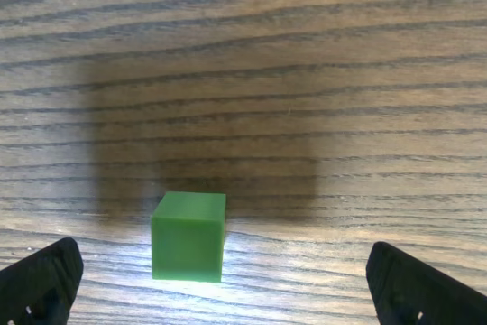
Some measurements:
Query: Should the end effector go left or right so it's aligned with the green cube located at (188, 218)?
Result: left
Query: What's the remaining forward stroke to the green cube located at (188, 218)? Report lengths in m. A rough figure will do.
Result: around 0.01 metres
